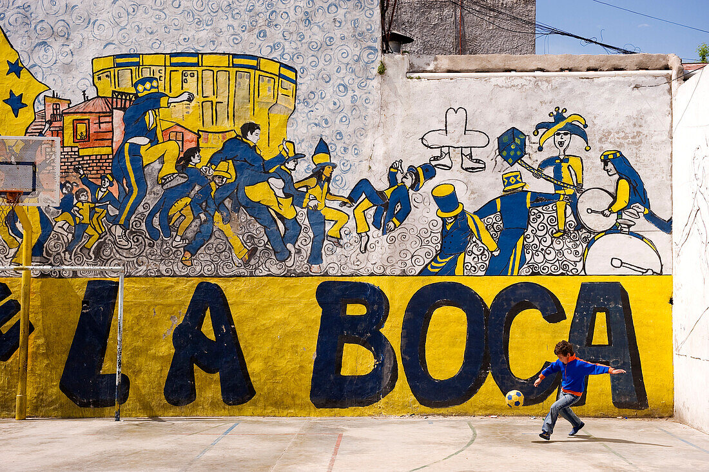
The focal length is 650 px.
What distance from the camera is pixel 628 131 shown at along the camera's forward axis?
9188mm

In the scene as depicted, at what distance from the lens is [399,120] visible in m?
9.34

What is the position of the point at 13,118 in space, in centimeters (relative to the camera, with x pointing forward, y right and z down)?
(945, -497, -171)

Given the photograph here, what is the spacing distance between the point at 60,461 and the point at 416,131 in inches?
240

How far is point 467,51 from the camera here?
17.5 meters

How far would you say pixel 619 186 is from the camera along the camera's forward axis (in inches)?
360

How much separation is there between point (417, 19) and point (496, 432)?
12621 mm

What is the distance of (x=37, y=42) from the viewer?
9422mm

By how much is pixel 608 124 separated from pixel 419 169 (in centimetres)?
275

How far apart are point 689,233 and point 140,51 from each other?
8021mm

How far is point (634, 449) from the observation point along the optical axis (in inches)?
280

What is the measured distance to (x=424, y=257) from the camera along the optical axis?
30.1 ft

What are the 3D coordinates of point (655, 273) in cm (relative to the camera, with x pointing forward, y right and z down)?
(903, 419, 53)

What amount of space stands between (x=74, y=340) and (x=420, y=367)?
487cm

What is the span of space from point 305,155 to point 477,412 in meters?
4.35

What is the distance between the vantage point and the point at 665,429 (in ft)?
27.1

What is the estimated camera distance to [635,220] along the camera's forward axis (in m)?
9.11

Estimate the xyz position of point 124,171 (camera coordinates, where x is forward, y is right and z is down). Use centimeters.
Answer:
(931, -330, -92)
